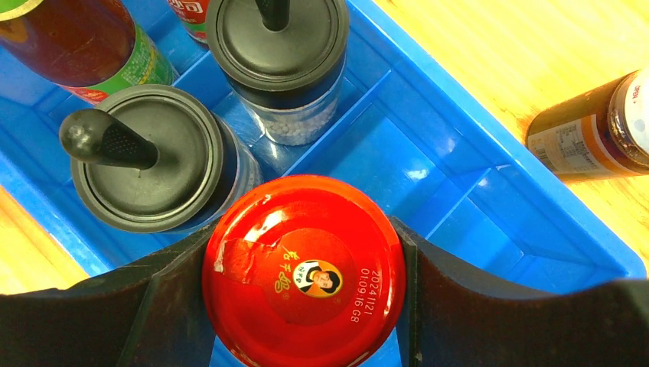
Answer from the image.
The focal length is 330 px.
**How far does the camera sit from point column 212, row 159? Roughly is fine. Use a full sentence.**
The estimated depth of point column 212, row 159 from the camera is 132 millimetres.

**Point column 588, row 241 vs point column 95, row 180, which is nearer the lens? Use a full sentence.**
Of the two, point column 588, row 241 and point column 95, row 180, the one nearest the camera is point column 95, row 180.

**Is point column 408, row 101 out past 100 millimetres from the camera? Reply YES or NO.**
YES

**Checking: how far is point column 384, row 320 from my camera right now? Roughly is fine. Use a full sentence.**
In camera coordinates, point column 384, row 320 has a depth of 89 millimetres.

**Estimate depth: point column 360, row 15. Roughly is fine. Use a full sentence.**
The distance between the camera and point column 360, row 15 comes out to 173 millimetres.

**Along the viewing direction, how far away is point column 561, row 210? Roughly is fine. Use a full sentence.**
Point column 561, row 210 sits 169 millimetres from the camera.

